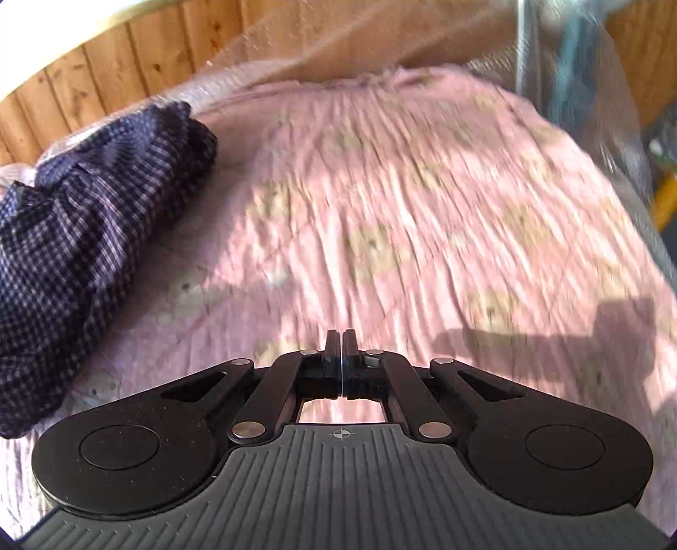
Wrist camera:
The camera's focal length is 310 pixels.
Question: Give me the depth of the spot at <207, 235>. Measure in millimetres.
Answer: The depth is 289 millimetres.

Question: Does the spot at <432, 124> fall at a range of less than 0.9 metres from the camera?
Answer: Yes

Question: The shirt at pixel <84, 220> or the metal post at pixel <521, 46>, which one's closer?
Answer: The nearer one is the shirt.

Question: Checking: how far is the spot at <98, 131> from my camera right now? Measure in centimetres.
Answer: I'd estimate 30.6 centimetres.

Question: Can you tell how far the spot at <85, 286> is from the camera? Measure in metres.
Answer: Depth: 0.220 metres.

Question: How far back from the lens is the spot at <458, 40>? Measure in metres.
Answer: Estimated at 0.381 metres.

